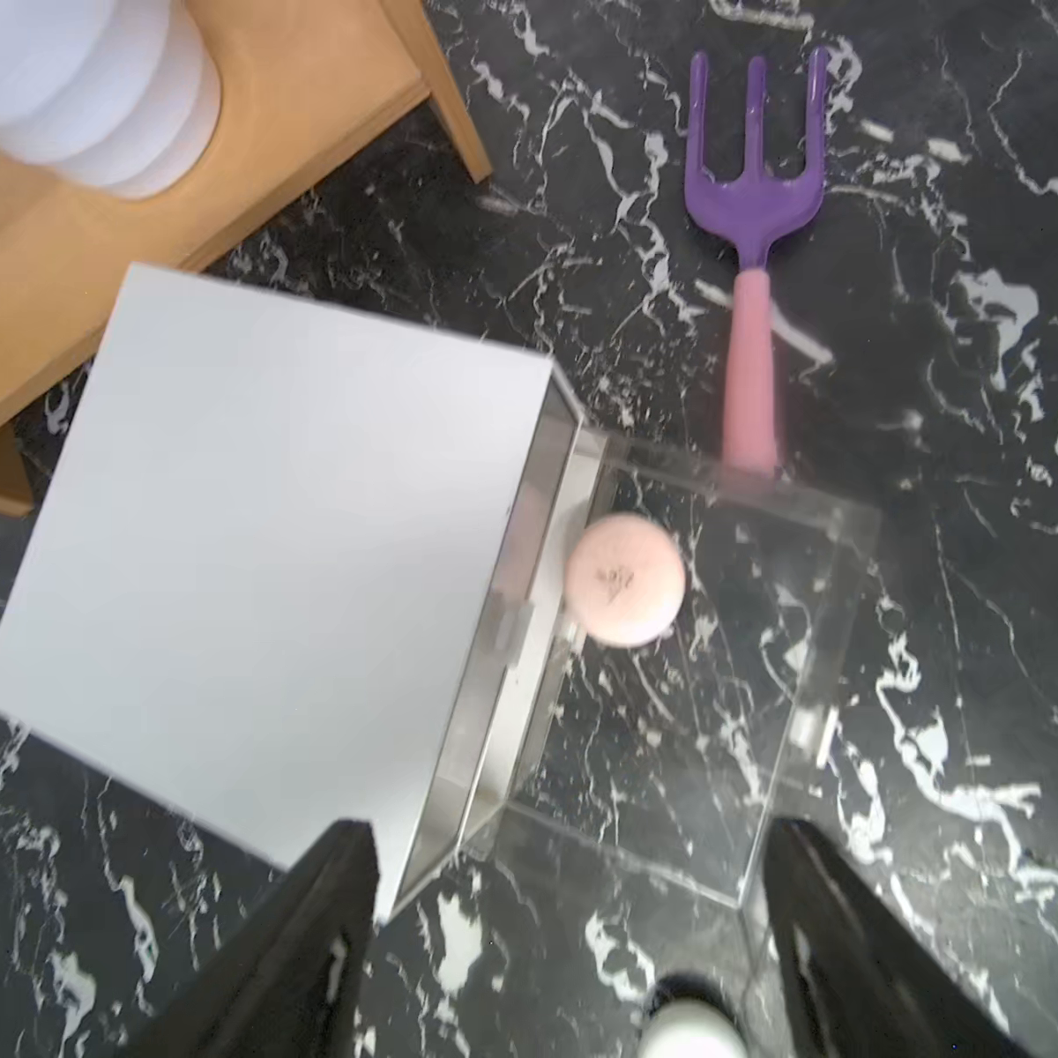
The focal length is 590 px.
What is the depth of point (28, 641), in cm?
20.4
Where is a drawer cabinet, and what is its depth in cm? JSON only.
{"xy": [259, 550], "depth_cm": 18.7}
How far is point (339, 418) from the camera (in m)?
0.187
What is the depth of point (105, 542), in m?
0.203
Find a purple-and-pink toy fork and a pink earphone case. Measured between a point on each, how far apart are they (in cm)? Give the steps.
Purple-and-pink toy fork: at (747, 227), depth ≈ 30.7 cm
Pink earphone case: at (623, 578), depth ≈ 23.5 cm
Offset in the image plane ≈ 17.8 cm
Depth offset = 30.7 − 23.5 = 7.2 cm
Straight-line distance = √(offset in the image plane² + depth offset²) = √(17.8² + 7.2²) = 19.2 cm
